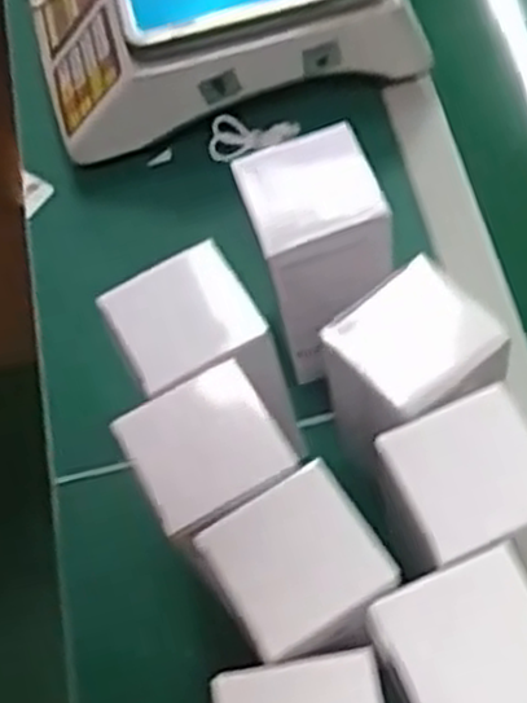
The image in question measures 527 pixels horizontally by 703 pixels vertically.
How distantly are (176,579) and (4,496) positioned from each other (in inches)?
35.17

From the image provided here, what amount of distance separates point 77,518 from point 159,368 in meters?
0.200

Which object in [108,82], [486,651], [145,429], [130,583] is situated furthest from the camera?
[108,82]

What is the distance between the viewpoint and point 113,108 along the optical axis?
0.739 m

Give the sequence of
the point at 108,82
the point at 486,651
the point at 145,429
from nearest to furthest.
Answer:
the point at 486,651 < the point at 145,429 < the point at 108,82

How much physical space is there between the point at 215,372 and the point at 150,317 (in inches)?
1.86

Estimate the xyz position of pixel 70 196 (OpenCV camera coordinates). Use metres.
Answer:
(-0.153, -0.123, 0.797)

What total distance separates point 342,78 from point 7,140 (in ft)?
1.665

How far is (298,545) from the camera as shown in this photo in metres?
0.459

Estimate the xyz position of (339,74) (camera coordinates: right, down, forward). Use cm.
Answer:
(5.9, -21.1, 75.2)

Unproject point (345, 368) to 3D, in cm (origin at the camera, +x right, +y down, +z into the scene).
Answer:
(4.1, 0.9, 48.5)

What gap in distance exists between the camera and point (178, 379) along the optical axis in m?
0.505

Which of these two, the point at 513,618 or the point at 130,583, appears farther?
the point at 130,583

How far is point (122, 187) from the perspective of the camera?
79.6 cm

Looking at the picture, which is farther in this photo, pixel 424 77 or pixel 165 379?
pixel 424 77

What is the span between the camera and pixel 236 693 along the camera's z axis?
41.7 centimetres

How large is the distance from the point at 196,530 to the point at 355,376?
0.109 m

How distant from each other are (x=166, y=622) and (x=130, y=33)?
403 millimetres

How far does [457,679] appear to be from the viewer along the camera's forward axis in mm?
410

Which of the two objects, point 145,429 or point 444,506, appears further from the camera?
point 145,429

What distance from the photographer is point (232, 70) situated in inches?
28.56

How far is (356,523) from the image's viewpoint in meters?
0.459

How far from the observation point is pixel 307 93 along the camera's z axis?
760 millimetres
